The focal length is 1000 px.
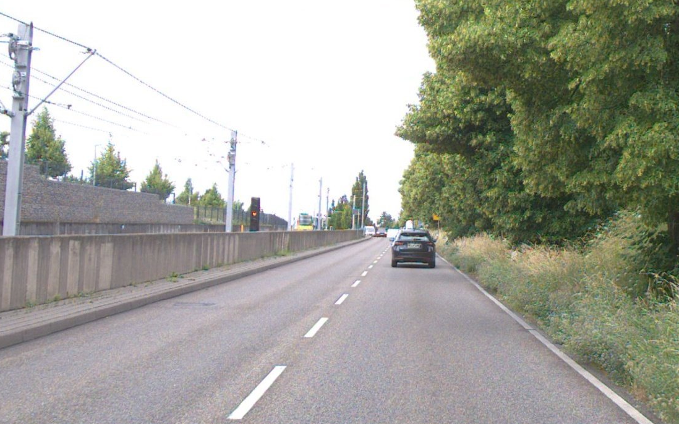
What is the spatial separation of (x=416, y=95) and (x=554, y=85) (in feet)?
43.2

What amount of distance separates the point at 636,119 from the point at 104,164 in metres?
70.5

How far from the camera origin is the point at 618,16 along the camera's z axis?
527 inches

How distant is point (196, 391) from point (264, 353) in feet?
9.25

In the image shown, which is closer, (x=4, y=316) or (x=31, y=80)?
(x=4, y=316)

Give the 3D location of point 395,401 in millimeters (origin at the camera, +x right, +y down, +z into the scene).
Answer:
(498, 1606, 8859)

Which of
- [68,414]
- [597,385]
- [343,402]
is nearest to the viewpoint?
[68,414]

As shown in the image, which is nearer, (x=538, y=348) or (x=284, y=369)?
(x=284, y=369)

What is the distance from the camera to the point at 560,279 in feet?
61.4

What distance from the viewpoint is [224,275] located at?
90.5ft

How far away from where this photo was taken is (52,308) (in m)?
15.8

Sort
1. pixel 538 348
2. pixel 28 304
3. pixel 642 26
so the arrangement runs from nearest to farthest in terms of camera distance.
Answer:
pixel 538 348 → pixel 642 26 → pixel 28 304

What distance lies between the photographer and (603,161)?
51.4 feet

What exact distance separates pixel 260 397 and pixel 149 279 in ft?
46.3

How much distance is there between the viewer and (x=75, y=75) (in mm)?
27384

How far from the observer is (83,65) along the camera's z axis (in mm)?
27327

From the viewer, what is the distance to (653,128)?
529 inches

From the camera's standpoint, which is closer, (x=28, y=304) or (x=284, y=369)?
(x=284, y=369)

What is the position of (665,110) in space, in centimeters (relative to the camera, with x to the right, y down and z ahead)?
(461, -136, 1380)

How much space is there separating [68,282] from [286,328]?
14.4ft

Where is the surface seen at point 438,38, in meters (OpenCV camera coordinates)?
(1.65, -2.75, 16.50)

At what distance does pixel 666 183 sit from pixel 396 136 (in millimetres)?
16982

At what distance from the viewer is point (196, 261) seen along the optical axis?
91.7 ft
